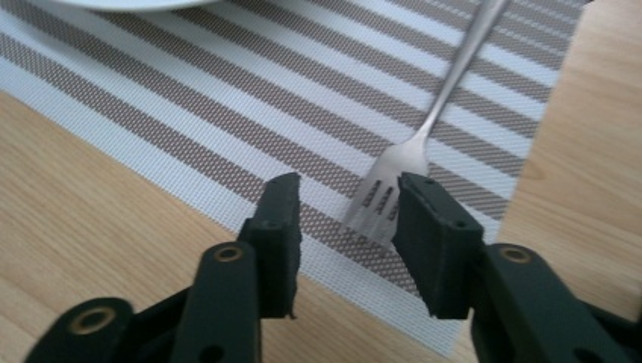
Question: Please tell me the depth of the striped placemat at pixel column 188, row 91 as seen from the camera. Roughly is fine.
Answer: 16 centimeters.

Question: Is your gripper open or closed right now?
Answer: My gripper is open, with a gap between its two black fingers.

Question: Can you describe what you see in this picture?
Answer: I see a metal fork on a grey-brown and white striped placemat, with the edge of a white dish at the top and my black gripper fingers in the foreground.

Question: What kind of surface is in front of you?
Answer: It is a light wooden surface with a striped placemat on it.

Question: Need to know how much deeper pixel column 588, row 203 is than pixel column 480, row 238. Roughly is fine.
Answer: 7 centimeters.

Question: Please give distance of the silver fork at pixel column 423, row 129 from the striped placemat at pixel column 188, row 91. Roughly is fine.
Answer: 12 centimeters.

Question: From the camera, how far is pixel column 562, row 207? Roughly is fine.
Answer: 14 centimeters.

